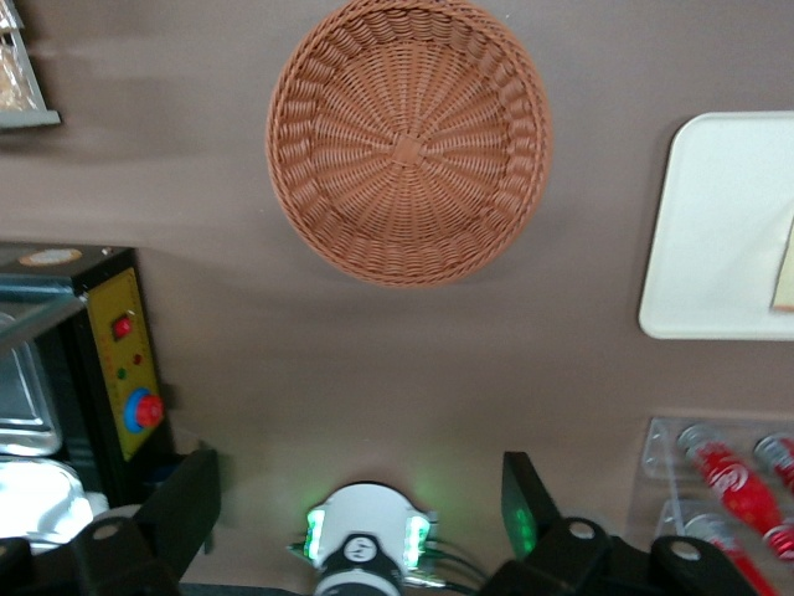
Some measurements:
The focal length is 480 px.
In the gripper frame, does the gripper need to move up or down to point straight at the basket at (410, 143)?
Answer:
up
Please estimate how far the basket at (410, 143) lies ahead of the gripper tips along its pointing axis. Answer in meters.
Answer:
0.398 meters
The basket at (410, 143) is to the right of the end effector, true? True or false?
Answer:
true
